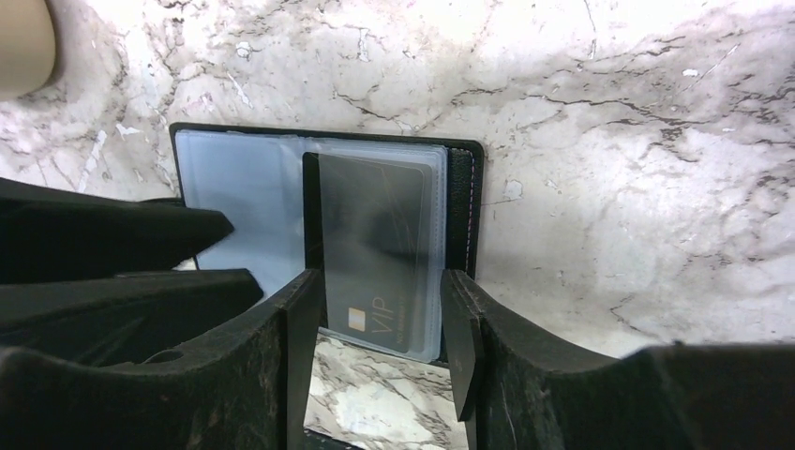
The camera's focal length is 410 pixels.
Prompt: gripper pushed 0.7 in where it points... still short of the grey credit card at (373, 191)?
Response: yes

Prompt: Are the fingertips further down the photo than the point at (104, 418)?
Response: no

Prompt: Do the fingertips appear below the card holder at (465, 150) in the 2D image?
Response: yes

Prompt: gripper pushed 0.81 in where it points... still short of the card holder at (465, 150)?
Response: yes

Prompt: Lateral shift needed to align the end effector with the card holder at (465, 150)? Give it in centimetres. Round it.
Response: right by 3 cm

